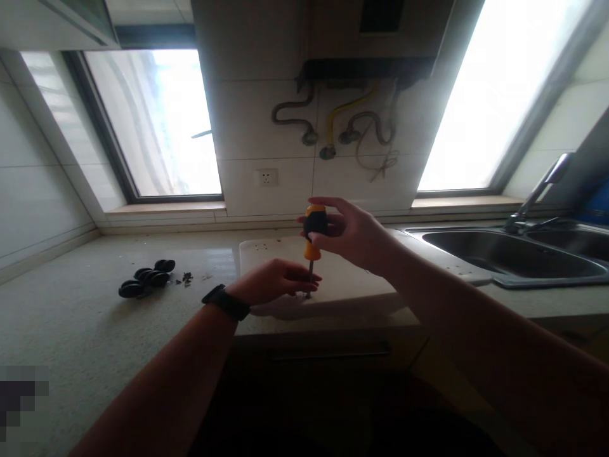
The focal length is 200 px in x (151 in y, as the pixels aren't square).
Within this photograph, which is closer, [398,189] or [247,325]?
[247,325]

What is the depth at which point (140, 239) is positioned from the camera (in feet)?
2.41

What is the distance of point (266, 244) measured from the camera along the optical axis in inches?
20.89

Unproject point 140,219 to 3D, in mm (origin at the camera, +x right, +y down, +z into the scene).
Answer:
(-749, -56, 791)

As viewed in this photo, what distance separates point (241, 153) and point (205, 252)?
1.635ft

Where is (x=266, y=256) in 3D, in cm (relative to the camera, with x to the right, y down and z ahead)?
(-9.6, 9.0, 48.0)

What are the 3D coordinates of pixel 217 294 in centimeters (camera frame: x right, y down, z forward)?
(-11.8, 11.8, 25.4)

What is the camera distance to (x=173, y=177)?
4.350 ft

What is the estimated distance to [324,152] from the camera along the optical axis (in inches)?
29.49

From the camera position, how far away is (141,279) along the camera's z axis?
42.6 centimetres

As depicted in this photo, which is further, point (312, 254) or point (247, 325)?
point (247, 325)

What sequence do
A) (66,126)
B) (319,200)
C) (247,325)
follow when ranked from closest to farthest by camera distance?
(319,200) < (247,325) < (66,126)

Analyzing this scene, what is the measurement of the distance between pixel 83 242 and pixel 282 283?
93.7cm

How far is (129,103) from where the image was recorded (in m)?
0.82

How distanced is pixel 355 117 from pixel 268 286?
0.76 m

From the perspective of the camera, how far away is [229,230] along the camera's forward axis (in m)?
0.83

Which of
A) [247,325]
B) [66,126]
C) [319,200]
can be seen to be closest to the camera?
[319,200]

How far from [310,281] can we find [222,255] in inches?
17.30

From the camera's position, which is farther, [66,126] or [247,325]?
[66,126]

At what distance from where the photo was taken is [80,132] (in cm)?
63.5

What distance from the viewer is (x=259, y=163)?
0.73 metres

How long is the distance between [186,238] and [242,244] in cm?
41.0

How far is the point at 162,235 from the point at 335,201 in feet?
2.76
